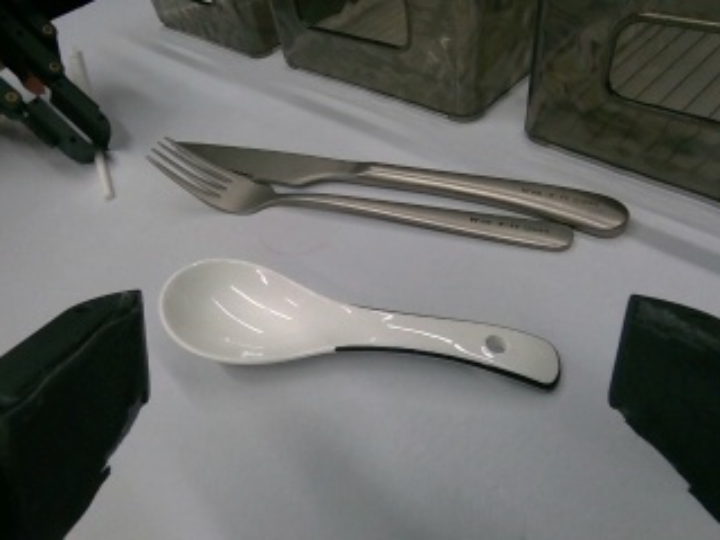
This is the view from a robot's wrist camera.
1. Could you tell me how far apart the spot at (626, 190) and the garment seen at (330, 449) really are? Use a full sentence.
I can't find the garment in this picture.
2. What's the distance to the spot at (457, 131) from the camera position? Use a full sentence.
The z-distance from the camera to the spot at (457, 131) is 24.1 centimetres.
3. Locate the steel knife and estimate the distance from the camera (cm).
(392, 174), 22.2 centimetres
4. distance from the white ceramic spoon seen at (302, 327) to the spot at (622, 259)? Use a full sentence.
Between the white ceramic spoon seen at (302, 327) and the spot at (622, 259), the distance is 11.6 centimetres.
